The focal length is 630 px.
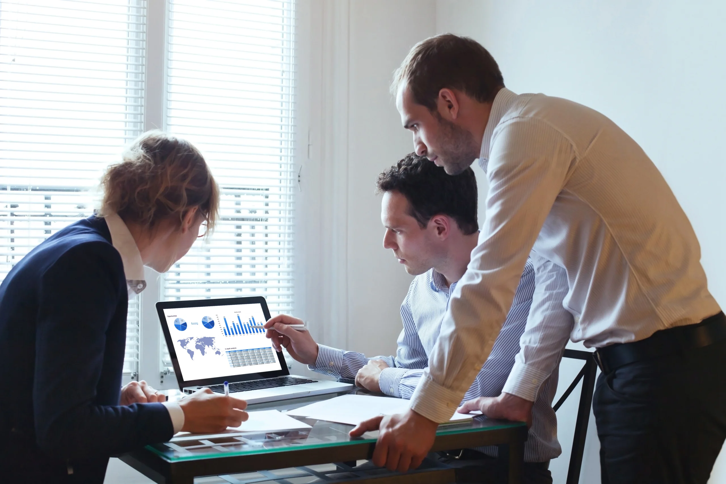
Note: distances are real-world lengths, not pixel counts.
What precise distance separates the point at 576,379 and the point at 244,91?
75.1 inches

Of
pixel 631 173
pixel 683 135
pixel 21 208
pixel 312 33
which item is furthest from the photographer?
pixel 312 33

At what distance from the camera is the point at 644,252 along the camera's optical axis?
1.22m

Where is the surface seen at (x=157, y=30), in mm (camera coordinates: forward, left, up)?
(2756, 892, 919)

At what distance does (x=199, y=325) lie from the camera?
2043 mm

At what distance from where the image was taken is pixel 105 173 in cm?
128

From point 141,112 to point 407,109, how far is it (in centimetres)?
166

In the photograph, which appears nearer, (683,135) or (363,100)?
(683,135)

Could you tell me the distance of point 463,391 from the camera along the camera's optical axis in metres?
1.16

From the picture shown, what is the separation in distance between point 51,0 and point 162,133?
65.9 inches

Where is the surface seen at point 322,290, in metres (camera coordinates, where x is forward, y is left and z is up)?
(3.04, 0.19, -0.23)

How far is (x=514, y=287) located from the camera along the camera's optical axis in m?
1.18

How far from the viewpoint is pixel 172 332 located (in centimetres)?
198

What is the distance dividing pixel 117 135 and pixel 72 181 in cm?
27

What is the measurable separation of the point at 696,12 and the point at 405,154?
155 cm

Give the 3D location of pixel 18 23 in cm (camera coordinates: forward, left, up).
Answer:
(254, 138, 87)

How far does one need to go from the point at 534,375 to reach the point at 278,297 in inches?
70.4

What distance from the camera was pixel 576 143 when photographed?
124 centimetres

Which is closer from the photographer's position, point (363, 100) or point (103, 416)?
point (103, 416)

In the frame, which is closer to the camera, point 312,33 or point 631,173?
point 631,173

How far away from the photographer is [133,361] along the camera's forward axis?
107 inches

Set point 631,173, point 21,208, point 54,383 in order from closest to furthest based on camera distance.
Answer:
point 54,383, point 631,173, point 21,208

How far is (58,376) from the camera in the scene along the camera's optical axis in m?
1.03
